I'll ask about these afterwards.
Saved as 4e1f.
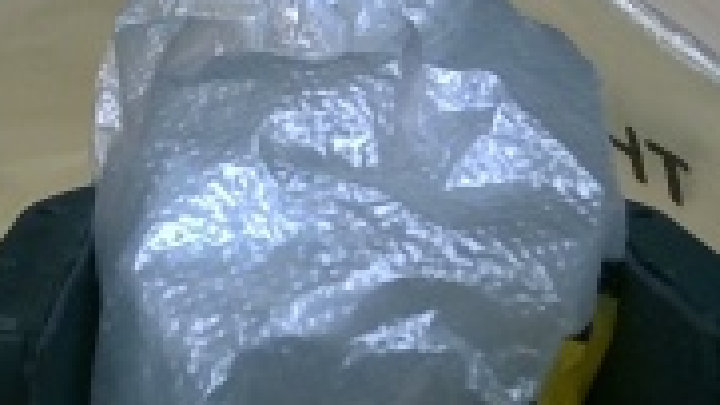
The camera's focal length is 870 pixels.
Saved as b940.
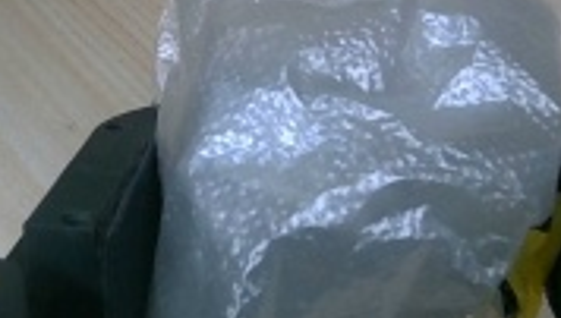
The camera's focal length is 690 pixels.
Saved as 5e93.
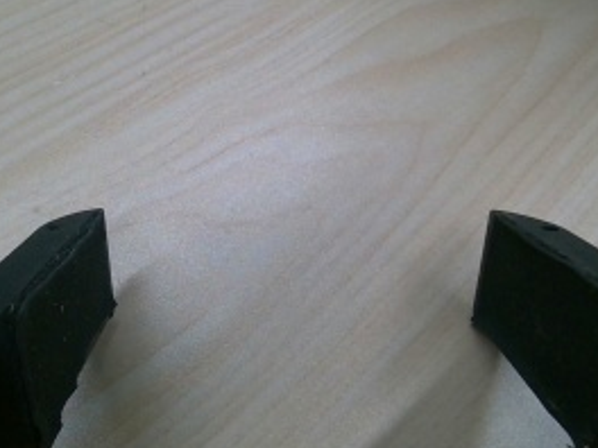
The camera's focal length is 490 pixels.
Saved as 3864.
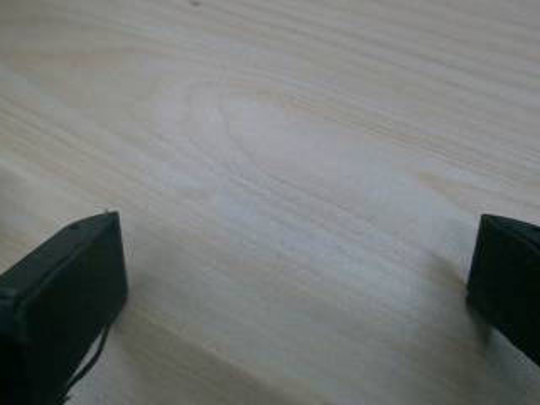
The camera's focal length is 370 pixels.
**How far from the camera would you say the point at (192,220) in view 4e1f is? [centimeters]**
7.4 cm from the camera.

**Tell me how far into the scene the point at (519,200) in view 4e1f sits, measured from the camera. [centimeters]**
Close to 7.9 cm.

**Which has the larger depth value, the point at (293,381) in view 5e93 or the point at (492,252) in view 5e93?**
The point at (293,381) in view 5e93, it's more distant.

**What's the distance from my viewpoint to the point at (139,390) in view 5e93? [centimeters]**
Estimated at 12.0 cm.

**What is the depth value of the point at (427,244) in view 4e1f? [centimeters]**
The depth is 7.4 cm.

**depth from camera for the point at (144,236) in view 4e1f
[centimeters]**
7.3 cm from the camera.

